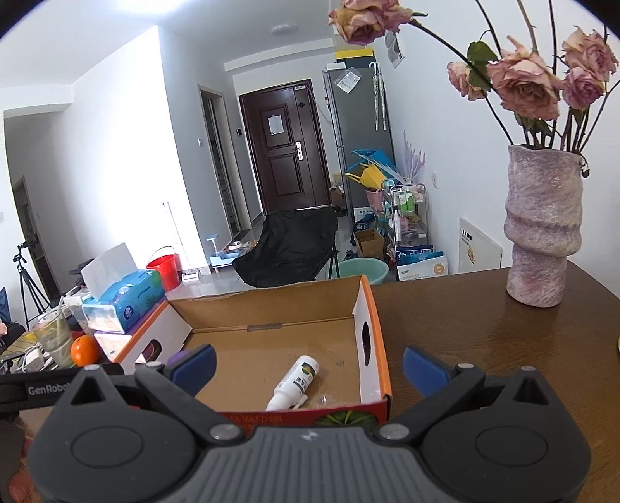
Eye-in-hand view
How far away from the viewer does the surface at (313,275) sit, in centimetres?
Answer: 143.5
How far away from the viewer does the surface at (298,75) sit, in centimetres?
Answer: 364.5
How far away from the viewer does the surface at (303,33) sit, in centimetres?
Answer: 283.9
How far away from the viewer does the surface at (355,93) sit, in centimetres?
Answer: 235.5
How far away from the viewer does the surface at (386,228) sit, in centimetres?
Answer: 215.8
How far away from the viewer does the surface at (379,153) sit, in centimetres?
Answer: 225.2
